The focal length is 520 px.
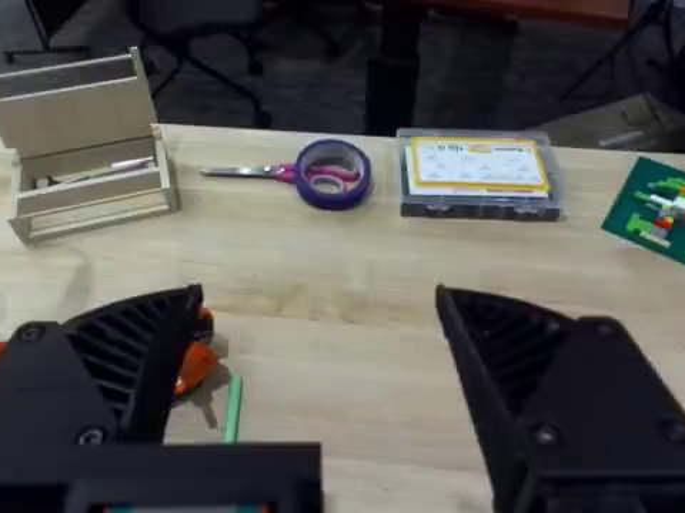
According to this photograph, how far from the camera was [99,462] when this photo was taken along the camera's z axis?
100 millimetres

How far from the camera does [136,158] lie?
2.247 feet

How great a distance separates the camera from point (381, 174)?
27.29 inches

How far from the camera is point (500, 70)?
250.6 cm

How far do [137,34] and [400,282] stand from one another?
2.574 meters

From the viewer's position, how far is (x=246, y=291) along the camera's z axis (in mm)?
568

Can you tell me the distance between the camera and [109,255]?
23.44 inches

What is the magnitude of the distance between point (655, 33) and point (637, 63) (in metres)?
0.349

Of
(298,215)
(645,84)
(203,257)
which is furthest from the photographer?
(645,84)

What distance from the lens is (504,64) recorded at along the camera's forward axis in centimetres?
253.3

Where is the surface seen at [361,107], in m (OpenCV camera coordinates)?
(0.084, -0.674, 2.354)

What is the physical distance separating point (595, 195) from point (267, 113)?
1.831 meters

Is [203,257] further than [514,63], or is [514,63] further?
[514,63]

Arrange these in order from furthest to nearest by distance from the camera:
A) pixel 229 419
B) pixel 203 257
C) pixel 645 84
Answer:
pixel 645 84
pixel 203 257
pixel 229 419

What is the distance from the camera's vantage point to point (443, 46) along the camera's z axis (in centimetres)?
263.4

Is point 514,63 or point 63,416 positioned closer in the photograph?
point 63,416

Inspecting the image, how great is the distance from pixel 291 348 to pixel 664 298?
398 mm

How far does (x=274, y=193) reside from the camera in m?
0.667

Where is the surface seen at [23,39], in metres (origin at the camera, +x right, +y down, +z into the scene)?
(-1.603, -1.095, 2.520)

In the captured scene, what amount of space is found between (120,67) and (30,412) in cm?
61.9

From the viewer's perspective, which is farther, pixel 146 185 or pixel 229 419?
pixel 146 185

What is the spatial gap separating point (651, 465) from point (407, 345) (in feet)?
1.406

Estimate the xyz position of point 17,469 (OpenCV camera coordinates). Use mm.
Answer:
(-64, 42, 100)
